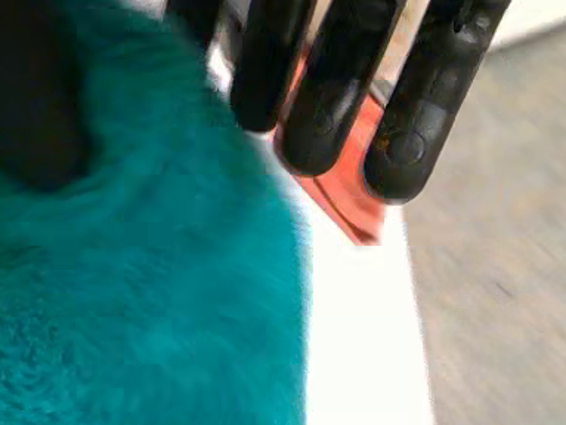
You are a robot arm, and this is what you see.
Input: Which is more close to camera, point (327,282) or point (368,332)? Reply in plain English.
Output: Comparing point (327,282) and point (368,332), the smaller distance from the camera belongs to point (327,282).
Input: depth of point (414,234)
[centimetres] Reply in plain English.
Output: In this image, the depth of point (414,234) is roughly 77.7 centimetres.
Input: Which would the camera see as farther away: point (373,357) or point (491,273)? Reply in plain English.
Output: Between point (373,357) and point (491,273), the one lying at greater depth is point (491,273).
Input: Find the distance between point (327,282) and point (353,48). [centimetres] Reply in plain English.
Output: Going straight from point (327,282) to point (353,48) covers 32.8 centimetres.
